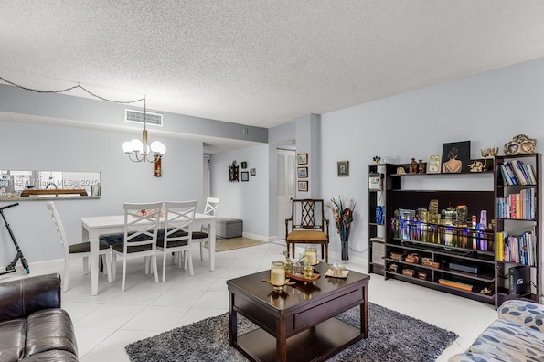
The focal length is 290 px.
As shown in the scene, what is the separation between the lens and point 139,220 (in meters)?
3.49

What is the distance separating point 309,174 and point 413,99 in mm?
1946

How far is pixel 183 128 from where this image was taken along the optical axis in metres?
5.04

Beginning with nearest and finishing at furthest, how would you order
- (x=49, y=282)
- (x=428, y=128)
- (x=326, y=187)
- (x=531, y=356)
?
(x=531, y=356)
(x=49, y=282)
(x=428, y=128)
(x=326, y=187)

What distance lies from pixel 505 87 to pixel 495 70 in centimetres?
22

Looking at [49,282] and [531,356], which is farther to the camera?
[49,282]

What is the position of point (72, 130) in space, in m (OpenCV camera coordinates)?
(-3.10, -0.79, 4.52)

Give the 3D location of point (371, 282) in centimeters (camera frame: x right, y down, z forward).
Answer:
(125, 126, 359)

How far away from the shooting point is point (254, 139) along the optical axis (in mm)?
6011

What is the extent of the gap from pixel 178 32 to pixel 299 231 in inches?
123

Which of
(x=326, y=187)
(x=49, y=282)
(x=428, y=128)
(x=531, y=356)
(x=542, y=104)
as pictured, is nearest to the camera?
(x=531, y=356)

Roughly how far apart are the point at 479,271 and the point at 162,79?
407 cm

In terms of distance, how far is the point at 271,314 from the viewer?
1.77 m

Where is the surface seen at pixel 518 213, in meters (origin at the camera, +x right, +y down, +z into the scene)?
(2.35, 0.31, 2.73)

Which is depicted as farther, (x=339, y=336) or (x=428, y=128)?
(x=428, y=128)

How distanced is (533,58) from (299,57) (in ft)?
7.62

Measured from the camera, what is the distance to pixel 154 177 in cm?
535

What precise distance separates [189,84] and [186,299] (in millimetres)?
2494

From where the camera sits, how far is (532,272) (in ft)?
9.43

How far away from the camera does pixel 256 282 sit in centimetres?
215

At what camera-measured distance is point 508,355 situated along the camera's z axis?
1368 millimetres

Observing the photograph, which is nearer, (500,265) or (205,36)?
(205,36)

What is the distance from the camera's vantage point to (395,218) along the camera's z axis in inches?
149
